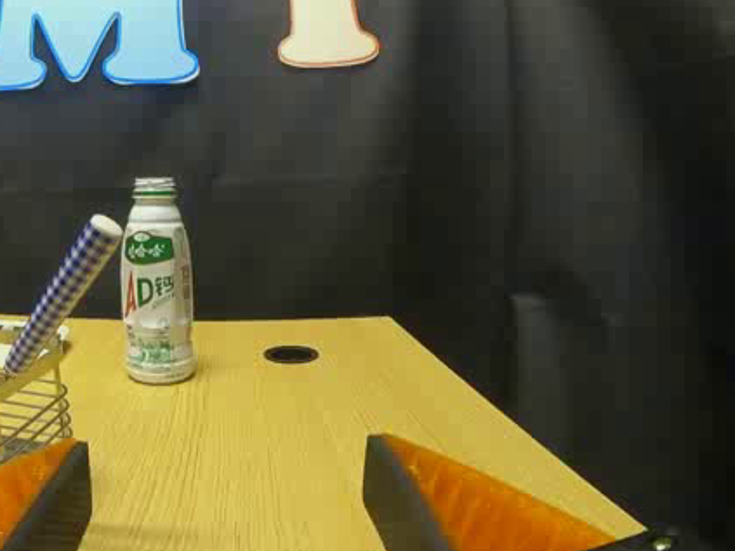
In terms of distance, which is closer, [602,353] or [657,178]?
[657,178]

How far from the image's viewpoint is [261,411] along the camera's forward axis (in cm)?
44.6

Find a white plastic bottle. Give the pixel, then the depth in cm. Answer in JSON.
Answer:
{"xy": [157, 280], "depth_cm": 46.4}

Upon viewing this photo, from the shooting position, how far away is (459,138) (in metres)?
0.94

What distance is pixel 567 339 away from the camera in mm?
852

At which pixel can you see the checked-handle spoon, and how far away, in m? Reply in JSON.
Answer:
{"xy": [63, 292], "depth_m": 0.200}

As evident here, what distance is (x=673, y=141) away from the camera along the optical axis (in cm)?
68.1

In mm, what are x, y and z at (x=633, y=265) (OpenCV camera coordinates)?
(385, -8, 757)

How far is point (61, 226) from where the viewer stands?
0.78 metres

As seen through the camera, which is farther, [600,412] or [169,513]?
[600,412]

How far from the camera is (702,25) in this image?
599 millimetres

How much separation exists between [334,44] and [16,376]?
82.7cm

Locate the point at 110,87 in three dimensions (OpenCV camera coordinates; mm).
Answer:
(-390, -334, 771)

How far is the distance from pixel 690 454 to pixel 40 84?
3.770 ft

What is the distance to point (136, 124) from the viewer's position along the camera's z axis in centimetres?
79.4

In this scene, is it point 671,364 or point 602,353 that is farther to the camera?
point 602,353

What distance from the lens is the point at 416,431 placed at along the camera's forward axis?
0.40 meters

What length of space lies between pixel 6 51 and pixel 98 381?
0.65 meters

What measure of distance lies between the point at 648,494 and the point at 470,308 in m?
0.48
